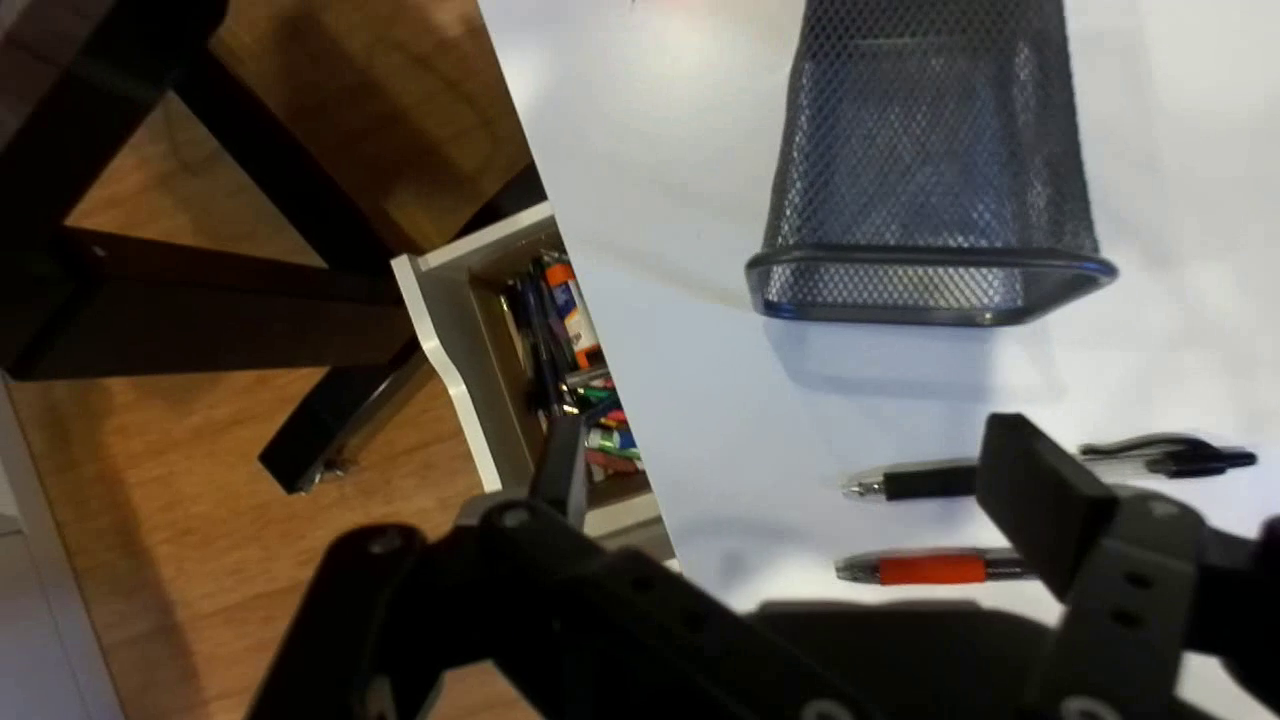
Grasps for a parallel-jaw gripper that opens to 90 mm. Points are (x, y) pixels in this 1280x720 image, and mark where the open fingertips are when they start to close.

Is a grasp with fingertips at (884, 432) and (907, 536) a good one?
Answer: Yes

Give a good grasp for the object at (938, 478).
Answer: [[905, 440], [913, 523]]

